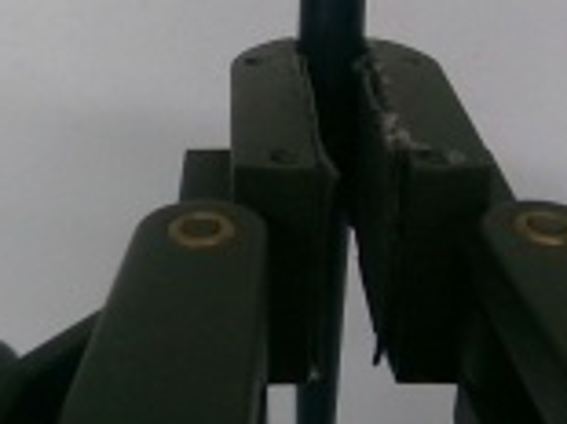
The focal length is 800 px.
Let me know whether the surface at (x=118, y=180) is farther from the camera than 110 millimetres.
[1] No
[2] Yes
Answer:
2
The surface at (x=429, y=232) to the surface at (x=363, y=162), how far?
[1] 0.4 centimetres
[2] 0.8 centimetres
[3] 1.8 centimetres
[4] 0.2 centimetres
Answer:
3
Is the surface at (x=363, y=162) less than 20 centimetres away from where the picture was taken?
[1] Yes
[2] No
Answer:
1
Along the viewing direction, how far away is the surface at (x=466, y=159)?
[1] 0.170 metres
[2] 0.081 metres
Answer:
2
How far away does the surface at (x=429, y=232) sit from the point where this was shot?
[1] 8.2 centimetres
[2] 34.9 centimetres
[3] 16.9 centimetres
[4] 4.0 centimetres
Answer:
1
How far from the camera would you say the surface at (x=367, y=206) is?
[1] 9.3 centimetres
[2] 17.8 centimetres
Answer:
1
